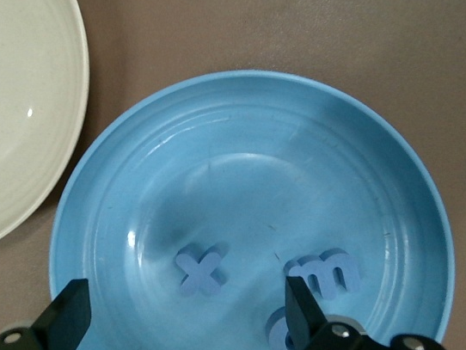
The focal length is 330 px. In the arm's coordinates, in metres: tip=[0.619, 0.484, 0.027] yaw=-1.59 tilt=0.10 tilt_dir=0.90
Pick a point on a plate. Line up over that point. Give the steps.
Plate: at (259, 153)
Going straight down, the gripper lands at: (190, 271)
Gap right in the image ≈ 0.037 m
Gap up in the image ≈ 0.063 m
Image right, in the arm's axes = (cos(yaw), sin(yaw)) = (cos(-1.59), sin(-1.59)) = (-0.019, -1.000)
Image up, in the arm's axes = (-sin(yaw), cos(yaw)) = (1.000, -0.019)
Move = gap right × image right + gap up × image up = 0.037 × (-0.019, -1.000) + 0.063 × (1.000, -0.019) = (0.062, -0.038) m
Goal = tip + move = (0.619, 0.484) + (0.062, -0.038) = (0.681, 0.446) m
Distance to move = √(0.062² + (-0.038)²) = 0.073 m
Lined up before the move (within 0.02 m)? 0.073 ≥ 0.02, so no
